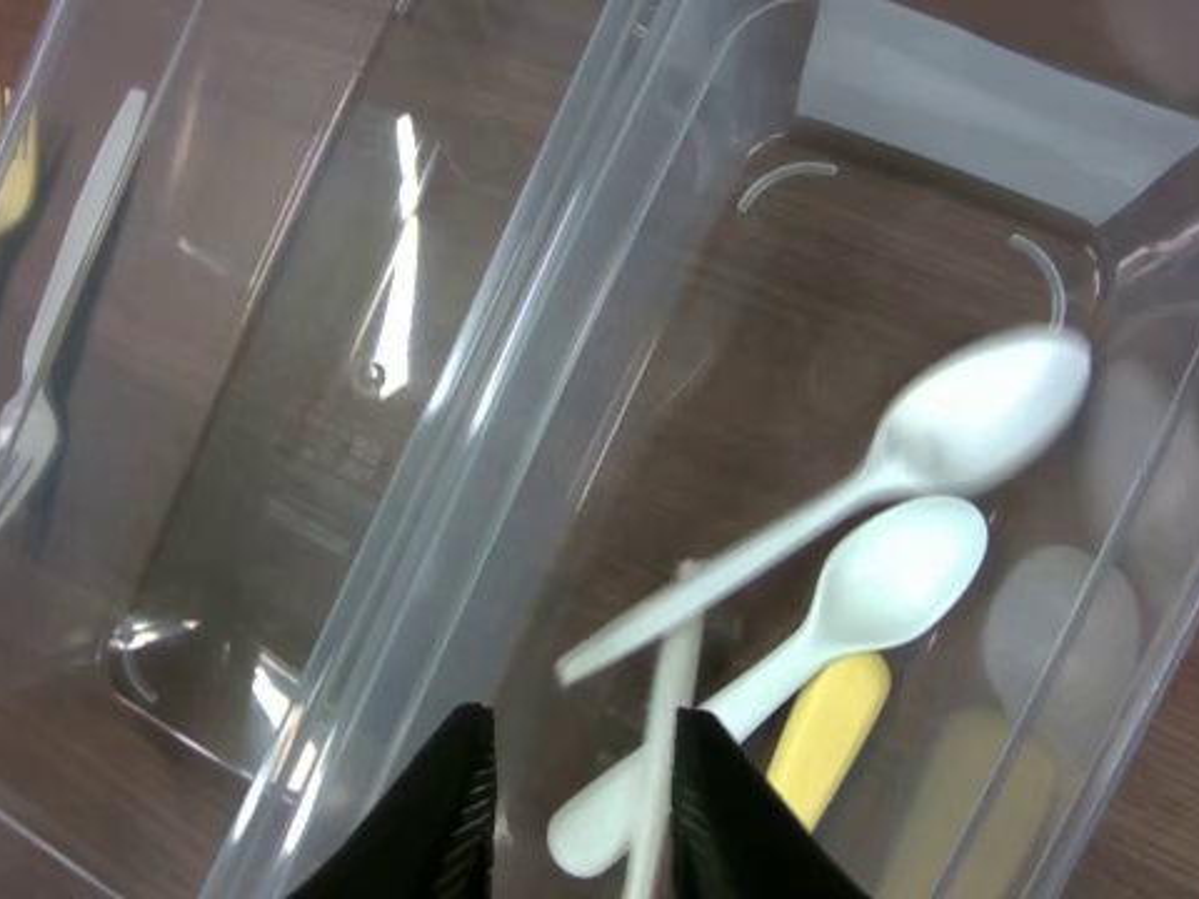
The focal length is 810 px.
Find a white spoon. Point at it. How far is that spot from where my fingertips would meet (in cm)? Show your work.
Where the fingertips would meet: pixel (580, 744), depth: about 9.5 cm
White spoon: pixel (985, 408), depth: about 23.1 cm
Ahead = object depth - fingertip depth = 23.1 - 9.5 = 13.6 cm
Right of the fingertips: about 11.6 cm
Down from the fingertips: about -4.6 cm
Straight-line distance = sqrt(ahead^2 + right^2 + down^2) = sqrt(13.6^2 + 11.6^2 + (-4.6)^2) = 18.5 cm
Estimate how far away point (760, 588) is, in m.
0.25
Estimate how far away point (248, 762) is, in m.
0.28
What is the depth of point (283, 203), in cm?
28.6
